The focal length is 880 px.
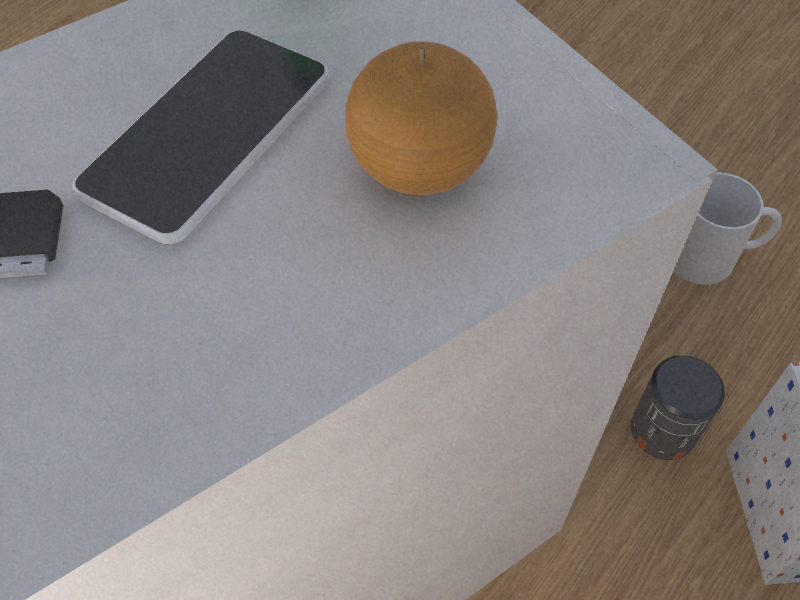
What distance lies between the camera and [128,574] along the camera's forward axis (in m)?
0.388

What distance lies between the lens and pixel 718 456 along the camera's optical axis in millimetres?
975

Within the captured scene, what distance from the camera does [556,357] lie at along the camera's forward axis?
523 mm

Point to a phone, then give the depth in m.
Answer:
(201,136), 0.477 m

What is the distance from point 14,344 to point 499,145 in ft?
0.878

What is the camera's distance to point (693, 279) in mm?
1099

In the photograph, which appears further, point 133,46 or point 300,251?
point 133,46

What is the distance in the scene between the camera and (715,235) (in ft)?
3.360

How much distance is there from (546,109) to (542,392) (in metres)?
0.176

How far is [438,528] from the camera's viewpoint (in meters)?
0.637

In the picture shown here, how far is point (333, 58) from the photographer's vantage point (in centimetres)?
52.2

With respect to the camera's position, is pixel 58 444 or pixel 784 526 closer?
pixel 58 444

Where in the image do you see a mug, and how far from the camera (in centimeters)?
(719, 243), 103.3 centimeters

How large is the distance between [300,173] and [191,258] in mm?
76

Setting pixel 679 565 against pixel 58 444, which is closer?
pixel 58 444

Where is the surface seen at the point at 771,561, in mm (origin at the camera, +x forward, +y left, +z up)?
(878, -371, -261)

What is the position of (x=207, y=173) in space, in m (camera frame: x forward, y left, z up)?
(0.462, 0.101, 0.066)

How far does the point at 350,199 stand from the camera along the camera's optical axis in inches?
18.19

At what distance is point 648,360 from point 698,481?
155 mm
